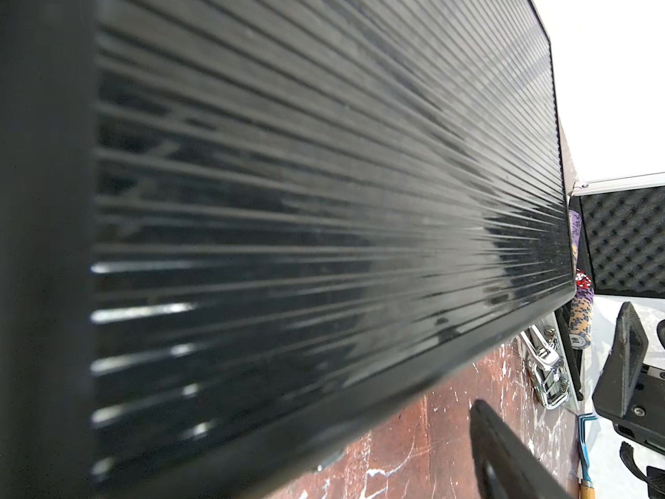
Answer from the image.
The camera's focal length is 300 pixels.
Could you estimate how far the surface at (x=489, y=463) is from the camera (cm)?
7.6cm.

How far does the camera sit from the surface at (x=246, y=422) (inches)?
2.7in.

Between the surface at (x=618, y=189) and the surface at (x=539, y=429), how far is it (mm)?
322mm.

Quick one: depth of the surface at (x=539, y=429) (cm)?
36.8cm.

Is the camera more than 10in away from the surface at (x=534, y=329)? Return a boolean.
True

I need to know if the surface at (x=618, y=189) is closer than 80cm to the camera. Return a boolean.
True

